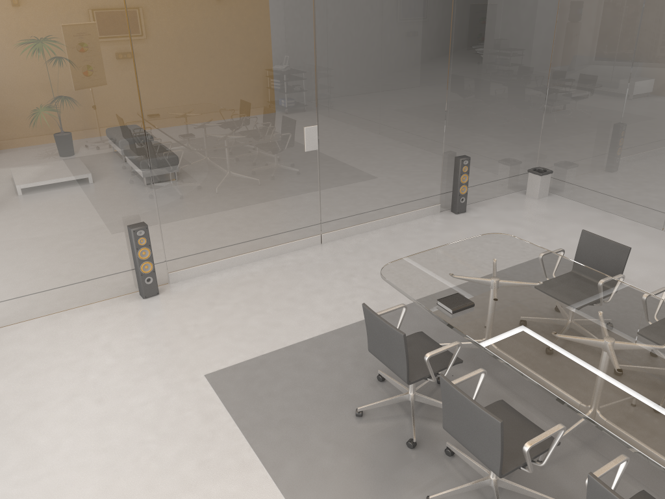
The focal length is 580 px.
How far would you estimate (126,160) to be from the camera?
4992 mm

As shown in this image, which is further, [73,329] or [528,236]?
[528,236]

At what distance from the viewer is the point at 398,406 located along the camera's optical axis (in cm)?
393

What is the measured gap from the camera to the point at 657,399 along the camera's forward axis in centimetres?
287

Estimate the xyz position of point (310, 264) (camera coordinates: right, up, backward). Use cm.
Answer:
(-22, -15, -595)

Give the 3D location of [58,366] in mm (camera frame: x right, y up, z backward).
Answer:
(-2101, -900, -4421)

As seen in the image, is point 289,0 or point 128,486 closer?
point 128,486

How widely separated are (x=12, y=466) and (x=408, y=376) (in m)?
2.47

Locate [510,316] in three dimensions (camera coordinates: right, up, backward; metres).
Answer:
(1.11, -0.42, -3.60)

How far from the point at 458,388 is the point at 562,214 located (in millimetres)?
4891

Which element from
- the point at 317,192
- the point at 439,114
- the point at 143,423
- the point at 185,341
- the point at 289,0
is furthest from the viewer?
the point at 439,114

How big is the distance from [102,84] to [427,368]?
340cm

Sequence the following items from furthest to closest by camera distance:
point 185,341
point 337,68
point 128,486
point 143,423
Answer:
point 337,68, point 185,341, point 143,423, point 128,486

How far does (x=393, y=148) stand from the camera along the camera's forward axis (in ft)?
21.2

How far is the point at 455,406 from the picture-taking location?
115 inches

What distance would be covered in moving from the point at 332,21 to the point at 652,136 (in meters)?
3.78

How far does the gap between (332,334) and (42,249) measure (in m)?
2.57

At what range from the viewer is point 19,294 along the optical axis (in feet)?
16.2

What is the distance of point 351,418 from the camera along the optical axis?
384 centimetres

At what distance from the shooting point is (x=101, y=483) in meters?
3.38

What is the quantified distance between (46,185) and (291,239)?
243 cm

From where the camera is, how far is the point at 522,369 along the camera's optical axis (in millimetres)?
3110

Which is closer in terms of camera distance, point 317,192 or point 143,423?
point 143,423
